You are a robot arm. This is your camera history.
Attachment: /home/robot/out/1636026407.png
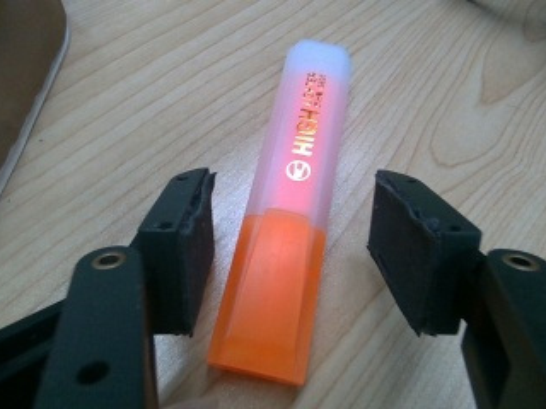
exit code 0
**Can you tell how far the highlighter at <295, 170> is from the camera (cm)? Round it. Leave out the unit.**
11

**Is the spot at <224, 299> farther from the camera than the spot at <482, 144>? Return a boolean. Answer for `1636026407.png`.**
false

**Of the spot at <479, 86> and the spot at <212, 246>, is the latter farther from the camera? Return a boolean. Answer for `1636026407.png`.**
false

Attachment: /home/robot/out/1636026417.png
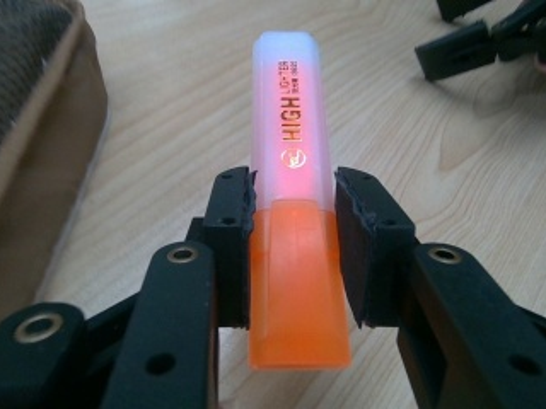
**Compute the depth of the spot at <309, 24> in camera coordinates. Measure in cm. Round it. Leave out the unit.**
26

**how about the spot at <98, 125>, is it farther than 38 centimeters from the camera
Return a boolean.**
false

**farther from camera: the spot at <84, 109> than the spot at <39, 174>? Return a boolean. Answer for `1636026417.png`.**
true

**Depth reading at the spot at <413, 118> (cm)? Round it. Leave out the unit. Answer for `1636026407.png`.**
15

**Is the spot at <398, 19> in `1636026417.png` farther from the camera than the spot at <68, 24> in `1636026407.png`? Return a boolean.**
true

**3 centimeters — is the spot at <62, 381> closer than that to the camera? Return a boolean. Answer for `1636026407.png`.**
false

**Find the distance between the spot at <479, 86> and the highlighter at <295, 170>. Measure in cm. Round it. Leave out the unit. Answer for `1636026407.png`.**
10

